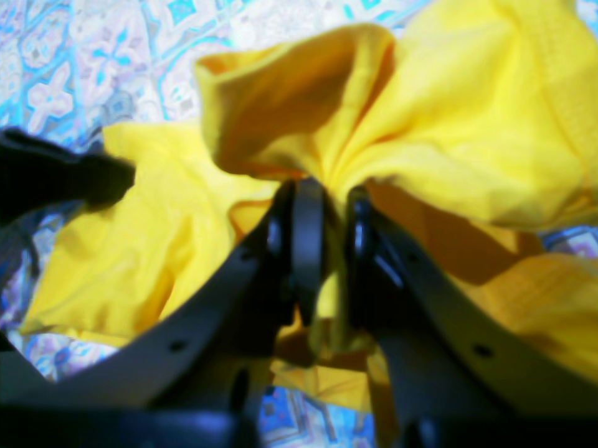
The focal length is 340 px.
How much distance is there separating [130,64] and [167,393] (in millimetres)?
367

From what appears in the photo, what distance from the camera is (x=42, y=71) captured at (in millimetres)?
395

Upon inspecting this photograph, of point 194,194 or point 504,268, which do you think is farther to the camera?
point 194,194

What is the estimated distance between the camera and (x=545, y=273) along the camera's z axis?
15.4 centimetres

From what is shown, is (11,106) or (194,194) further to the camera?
(11,106)

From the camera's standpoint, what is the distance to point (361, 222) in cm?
9.4

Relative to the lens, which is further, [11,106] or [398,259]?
[11,106]

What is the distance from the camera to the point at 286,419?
218mm

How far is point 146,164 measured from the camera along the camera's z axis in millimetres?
272

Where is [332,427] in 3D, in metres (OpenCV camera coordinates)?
(0.021, 0.124, 0.206)

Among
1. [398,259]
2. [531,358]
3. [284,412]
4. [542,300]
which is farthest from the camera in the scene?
[284,412]

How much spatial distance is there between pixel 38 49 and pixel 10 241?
0.22 meters

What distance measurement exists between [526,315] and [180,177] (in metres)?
0.23

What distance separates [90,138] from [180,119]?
0.11 meters

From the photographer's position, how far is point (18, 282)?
34.0 cm

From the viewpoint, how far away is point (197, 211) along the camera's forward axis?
0.803ft

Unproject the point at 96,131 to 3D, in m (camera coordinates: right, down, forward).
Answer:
(-0.190, -0.088, 0.339)

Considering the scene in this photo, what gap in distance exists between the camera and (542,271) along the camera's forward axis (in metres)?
0.15

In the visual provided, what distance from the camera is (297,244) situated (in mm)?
92

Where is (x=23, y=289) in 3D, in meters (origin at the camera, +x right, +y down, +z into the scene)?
(-0.254, 0.061, 0.336)

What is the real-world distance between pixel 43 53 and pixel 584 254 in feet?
1.75

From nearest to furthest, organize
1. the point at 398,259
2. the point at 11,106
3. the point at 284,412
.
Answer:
the point at 398,259
the point at 284,412
the point at 11,106

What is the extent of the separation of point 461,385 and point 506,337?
0.01 m
